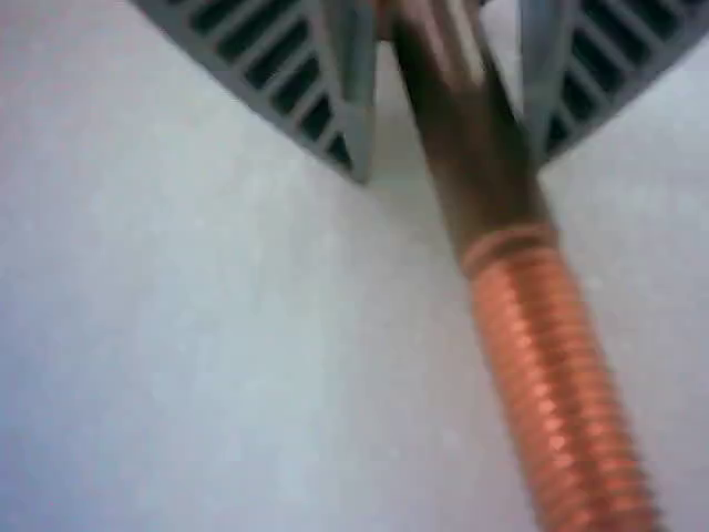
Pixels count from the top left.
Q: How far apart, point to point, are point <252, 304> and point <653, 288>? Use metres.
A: 0.11 m
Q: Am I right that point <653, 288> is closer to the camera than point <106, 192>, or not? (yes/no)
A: No
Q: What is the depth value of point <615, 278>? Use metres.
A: 0.14 m
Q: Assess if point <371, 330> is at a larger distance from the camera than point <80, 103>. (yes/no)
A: Yes
